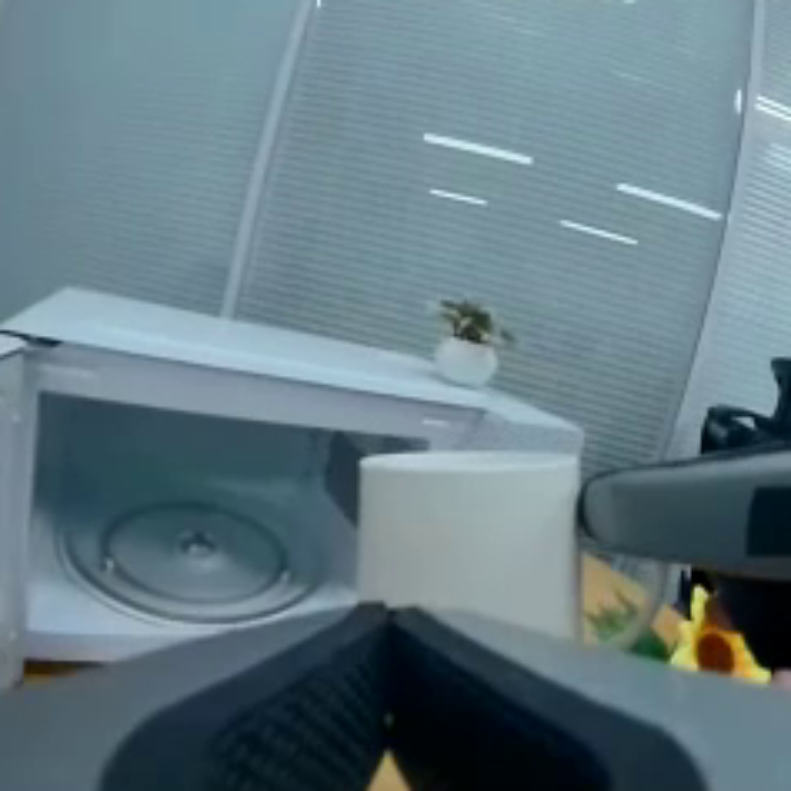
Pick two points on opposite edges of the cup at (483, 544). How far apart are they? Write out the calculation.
Physical size ≈ 7.1 cm
Edges: (358, 544), (575, 544)
Size in the image = 575 - 358 = 217 px
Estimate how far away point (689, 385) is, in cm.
107.7
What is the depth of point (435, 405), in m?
0.39
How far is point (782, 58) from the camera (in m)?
0.99
